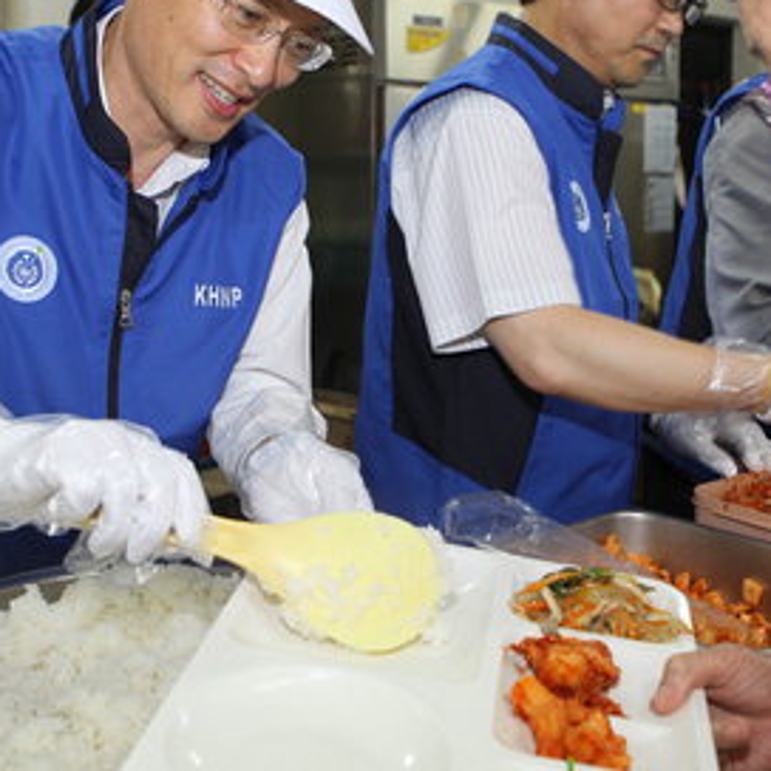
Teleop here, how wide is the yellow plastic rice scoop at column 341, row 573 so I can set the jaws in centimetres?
8.8 cm.

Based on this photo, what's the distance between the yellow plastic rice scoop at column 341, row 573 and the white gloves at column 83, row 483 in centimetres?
20.4 cm.

